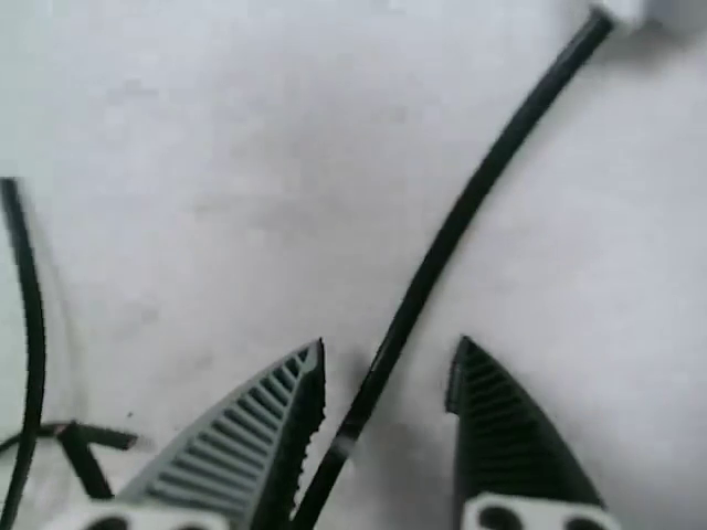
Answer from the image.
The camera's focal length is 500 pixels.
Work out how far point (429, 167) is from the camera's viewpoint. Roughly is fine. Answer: 12 centimetres.
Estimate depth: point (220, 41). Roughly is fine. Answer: 12 centimetres.
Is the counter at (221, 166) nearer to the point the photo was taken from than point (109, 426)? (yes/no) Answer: Yes.
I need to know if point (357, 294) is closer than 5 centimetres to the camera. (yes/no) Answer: No.
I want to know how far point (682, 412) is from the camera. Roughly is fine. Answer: 11 centimetres.
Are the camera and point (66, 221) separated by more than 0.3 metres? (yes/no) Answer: No.
